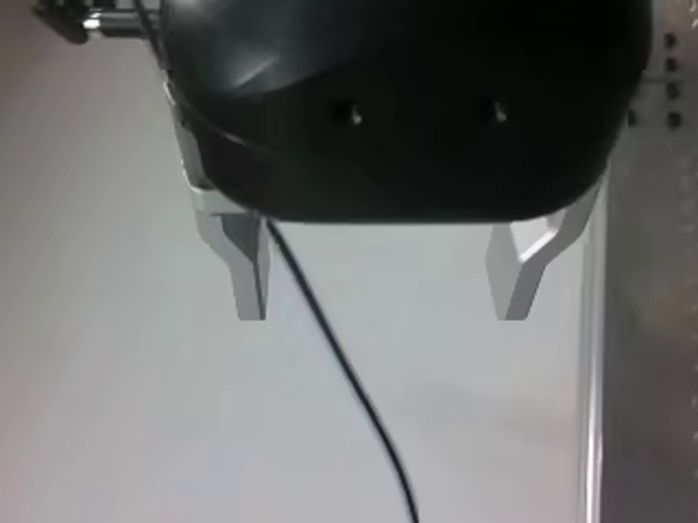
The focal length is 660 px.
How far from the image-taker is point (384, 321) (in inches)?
16.41

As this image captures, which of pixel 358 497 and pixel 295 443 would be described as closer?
pixel 358 497

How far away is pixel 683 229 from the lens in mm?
427

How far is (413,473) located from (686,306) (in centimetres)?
18.9

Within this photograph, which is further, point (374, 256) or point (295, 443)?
point (374, 256)

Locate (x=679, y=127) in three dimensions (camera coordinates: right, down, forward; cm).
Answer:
(23.3, -9.4, 47.9)

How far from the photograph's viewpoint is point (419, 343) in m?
0.40

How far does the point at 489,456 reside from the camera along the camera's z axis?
0.35m

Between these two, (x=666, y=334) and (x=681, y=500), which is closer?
(x=681, y=500)

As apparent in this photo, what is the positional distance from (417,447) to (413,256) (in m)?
0.14

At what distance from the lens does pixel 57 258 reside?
1.847 ft

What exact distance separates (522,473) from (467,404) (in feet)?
0.15

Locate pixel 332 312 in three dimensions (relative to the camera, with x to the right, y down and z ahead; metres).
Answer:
(-0.011, 0.033, 0.426)

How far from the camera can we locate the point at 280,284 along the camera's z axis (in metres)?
0.45

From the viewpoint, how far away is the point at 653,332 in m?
0.39

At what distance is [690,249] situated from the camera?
1.370 feet

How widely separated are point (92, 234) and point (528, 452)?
407 millimetres

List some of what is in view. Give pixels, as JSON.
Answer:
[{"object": "thin black cable", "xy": [345, 367]}]
